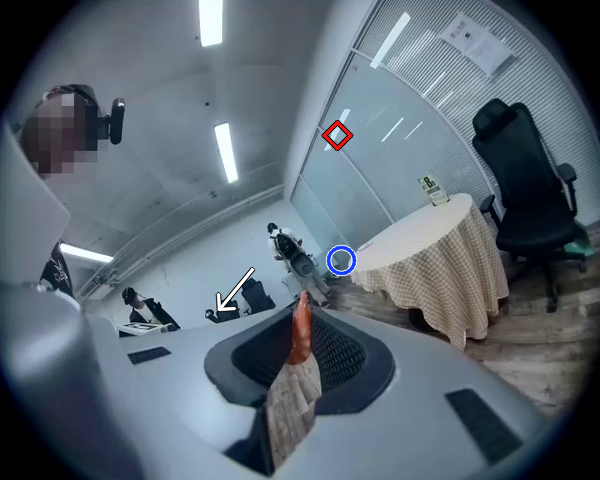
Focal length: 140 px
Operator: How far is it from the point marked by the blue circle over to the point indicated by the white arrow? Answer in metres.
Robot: 2.74
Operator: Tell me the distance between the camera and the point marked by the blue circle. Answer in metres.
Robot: 3.07
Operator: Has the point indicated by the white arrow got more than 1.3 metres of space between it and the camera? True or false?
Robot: True.
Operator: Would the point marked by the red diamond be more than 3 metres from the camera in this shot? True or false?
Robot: False.
